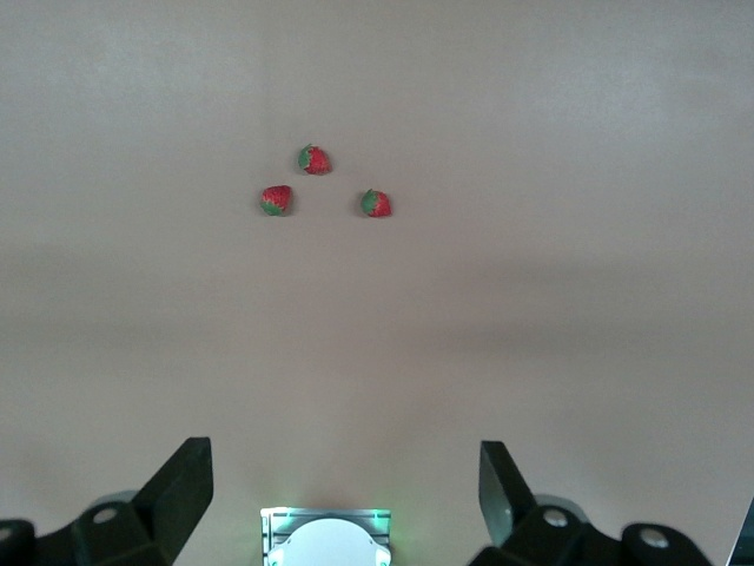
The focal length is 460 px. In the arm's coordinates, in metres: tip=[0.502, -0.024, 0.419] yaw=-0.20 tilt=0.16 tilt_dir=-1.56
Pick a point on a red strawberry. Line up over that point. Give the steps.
Red strawberry: at (276, 197)
Spot straight below the gripper: (356, 242)
Error right in the image ≈ -0.093 m
Error up in the image ≈ 0.059 m
Image right, in the arm's axes = (cos(yaw), sin(yaw)) = (cos(-0.20), sin(-0.20)) = (0.980, -0.199)
Image up, in the arm's axes = (-sin(yaw), cos(yaw)) = (0.199, 0.980)
Move = error right × image right + error up × image up = -0.093 × (0.980, -0.199) + 0.059 × (0.199, 0.980) = (-0.079, 0.076) m
Goal = tip + move = (0.502, -0.024) + (-0.079, 0.076) = (0.423, 0.052) m
Distance to move = √((-0.079)² + 0.076²) = 0.110 m
Lined up to begin with (within 0.02 m)? 0.110 ≥ 0.02, so no
